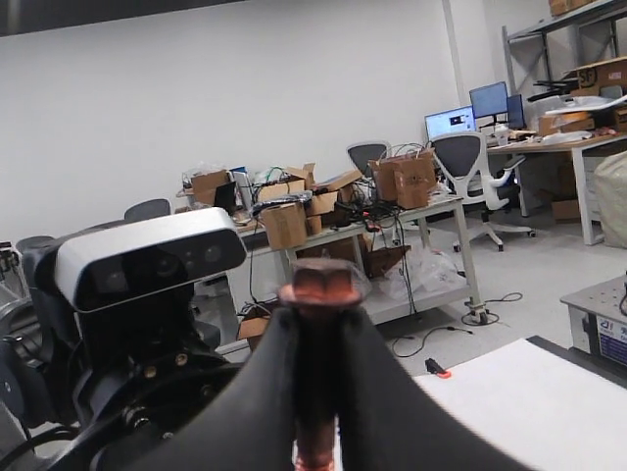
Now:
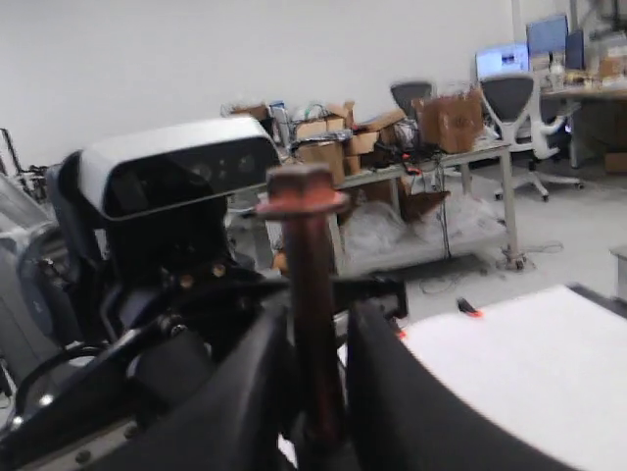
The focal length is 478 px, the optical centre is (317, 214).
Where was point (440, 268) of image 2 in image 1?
[408, 325]
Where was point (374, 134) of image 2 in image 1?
[334, 194]
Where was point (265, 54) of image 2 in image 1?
[224, 121]
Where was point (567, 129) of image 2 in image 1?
[515, 180]
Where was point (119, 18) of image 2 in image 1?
[76, 90]
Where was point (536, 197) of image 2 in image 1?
[492, 247]
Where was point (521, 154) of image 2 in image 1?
[474, 206]
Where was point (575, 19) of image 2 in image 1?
[513, 84]
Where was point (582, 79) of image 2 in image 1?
[524, 135]
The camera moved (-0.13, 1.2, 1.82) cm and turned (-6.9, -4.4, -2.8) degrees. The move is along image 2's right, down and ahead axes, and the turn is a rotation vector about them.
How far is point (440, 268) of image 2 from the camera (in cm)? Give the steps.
Same point in image 1: (408, 325)
Lens distortion: small
Corrected for the turn = (408, 325) rotated by (6.9, 4.4, 2.8) degrees = (440, 272)
Disparity in y = 272 − 268 = 4 px, too small to triangulate
Depth ≈ 270.3 cm
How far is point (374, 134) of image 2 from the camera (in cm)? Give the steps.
Same point in image 1: (334, 194)
Lens distortion: small
Corrected for the turn = (334, 194) rotated by (6.9, 4.4, 2.8) degrees = (374, 137)
Disparity in y = 137 − 134 = 3 px, too small to triangulate
Depth ≈ 246.5 cm
